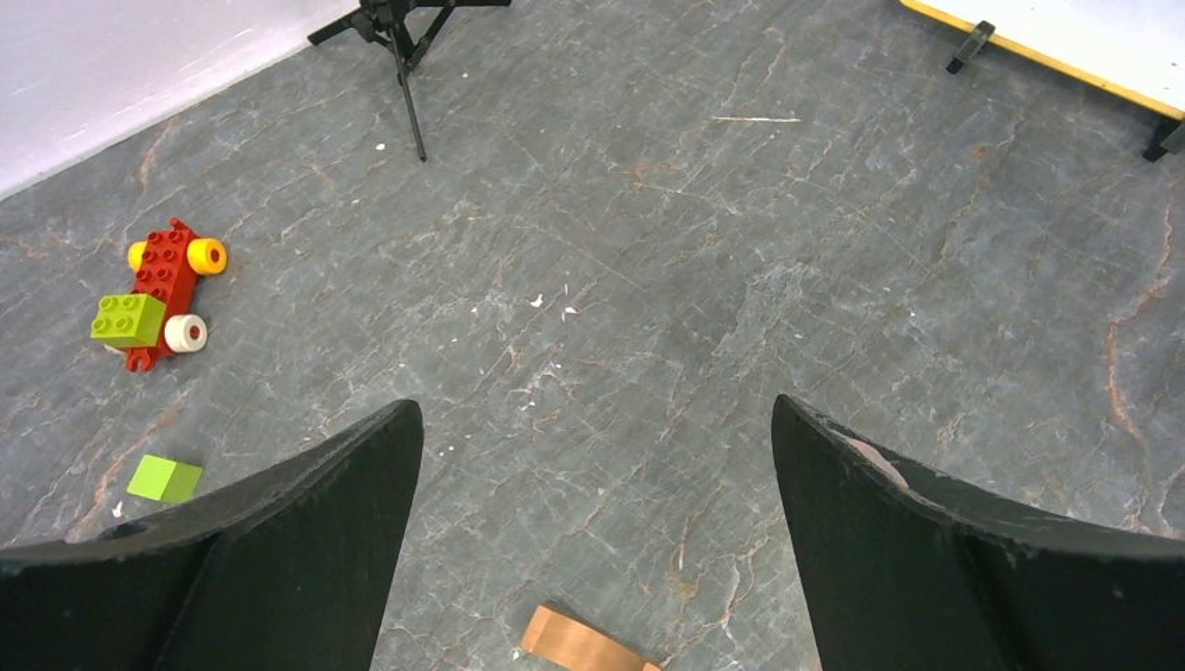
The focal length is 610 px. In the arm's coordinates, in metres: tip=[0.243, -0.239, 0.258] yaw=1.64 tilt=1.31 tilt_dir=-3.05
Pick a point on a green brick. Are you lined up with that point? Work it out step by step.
Green brick: pixel (125, 327)
Where the gripper would land if lowered vertically: (631, 533)
Offset right in the picture ~ -0.331 m
Offset up in the picture ~ 0.127 m
Picture right, in the arm's axes = (cos(yaw), sin(yaw)) = (cos(1.64), sin(1.64)) = (-0.069, 0.998)
Picture up, in the arm's axes = (-sin(yaw), cos(yaw)) = (-0.998, -0.069)
Move = offset right * picture right + offset up * picture up = -0.331 * (-0.069, 0.998) + 0.127 * (-0.998, -0.069) = (-0.104, -0.339) m
Goal = tip + move = (0.243, -0.239) + (-0.104, -0.339) = (0.139, -0.578) m
Length of the move = sqrt((-0.104)**2 + (-0.339)**2) = 0.355 m
Lined up (within 0.02 m)? 0.355 >= 0.02, so no
